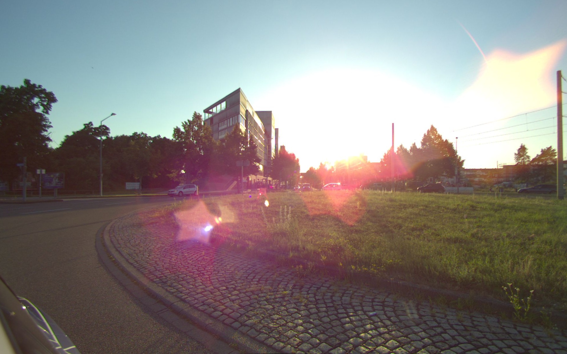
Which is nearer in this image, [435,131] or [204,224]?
[204,224]

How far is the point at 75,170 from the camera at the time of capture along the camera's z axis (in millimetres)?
48608

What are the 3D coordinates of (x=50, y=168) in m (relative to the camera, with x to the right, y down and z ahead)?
(-36.43, -1.16, 46.89)

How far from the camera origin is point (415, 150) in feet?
226

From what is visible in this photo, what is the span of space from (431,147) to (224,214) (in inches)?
2653

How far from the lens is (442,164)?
64276 millimetres

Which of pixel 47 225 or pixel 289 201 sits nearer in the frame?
pixel 47 225

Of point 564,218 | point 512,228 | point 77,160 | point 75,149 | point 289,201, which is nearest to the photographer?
point 512,228

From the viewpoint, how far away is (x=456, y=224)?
7.93 m

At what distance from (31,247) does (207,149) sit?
138ft

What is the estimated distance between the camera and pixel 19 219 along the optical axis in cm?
1255

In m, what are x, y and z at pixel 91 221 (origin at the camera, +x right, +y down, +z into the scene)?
(-7.46, 1.74, 11.70)

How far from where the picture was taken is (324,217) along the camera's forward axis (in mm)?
9512

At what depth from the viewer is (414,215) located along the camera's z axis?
387 inches

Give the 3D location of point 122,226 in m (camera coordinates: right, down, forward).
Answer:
(-5.07, 1.59, 9.56)

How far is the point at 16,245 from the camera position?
6.93m

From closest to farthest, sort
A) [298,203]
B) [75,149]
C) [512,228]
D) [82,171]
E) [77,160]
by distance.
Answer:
1. [512,228]
2. [298,203]
3. [77,160]
4. [82,171]
5. [75,149]

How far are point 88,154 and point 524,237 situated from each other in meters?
70.3

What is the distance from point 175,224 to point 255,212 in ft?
10.7

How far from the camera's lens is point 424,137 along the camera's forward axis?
70.4m

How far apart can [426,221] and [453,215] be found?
196cm

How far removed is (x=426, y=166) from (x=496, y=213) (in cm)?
6510

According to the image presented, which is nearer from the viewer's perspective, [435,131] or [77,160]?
[77,160]
